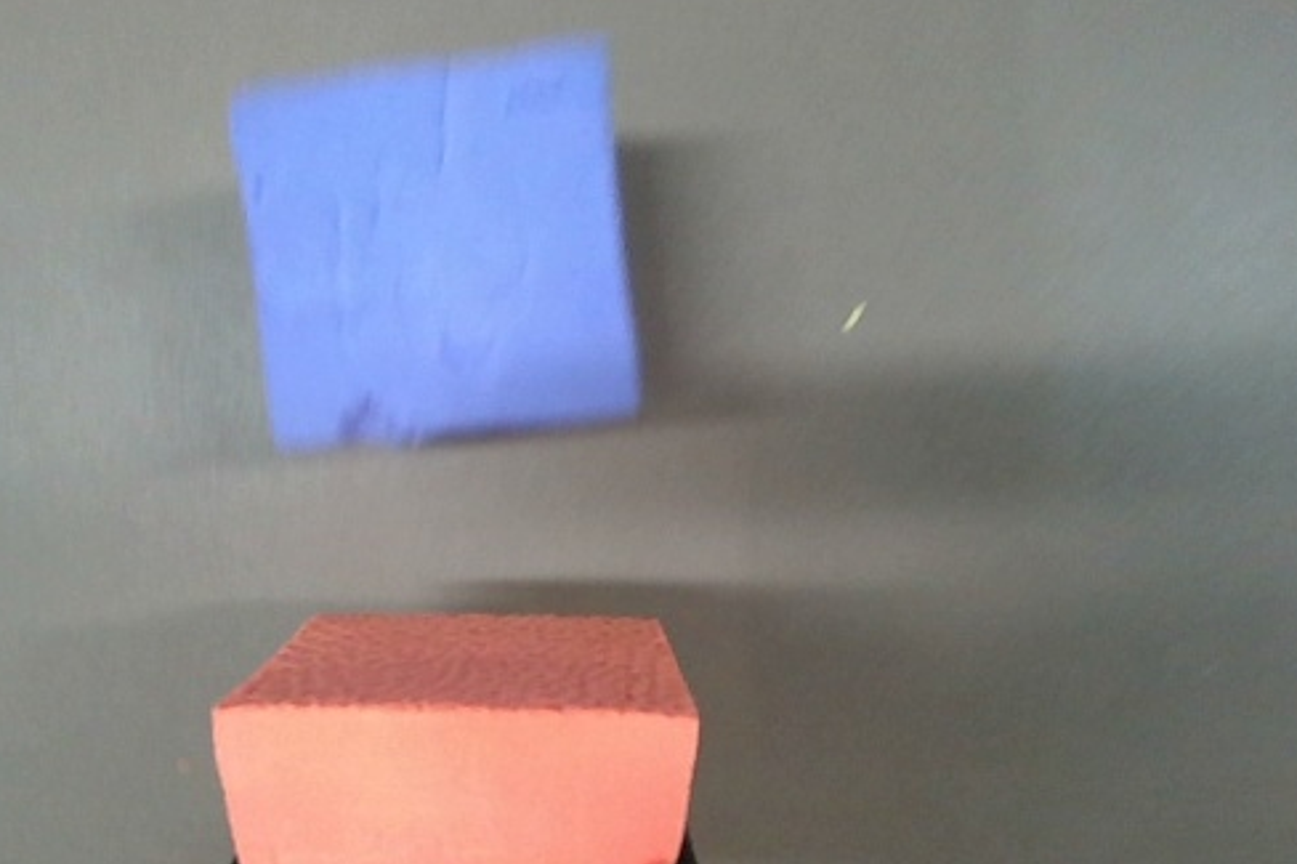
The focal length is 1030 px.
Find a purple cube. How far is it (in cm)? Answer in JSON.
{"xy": [437, 240], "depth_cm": 16.7}
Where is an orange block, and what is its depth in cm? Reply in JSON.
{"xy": [458, 785], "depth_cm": 11.9}
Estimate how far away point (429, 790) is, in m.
0.119
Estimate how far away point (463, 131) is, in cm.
16.4
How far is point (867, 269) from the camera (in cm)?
21.8
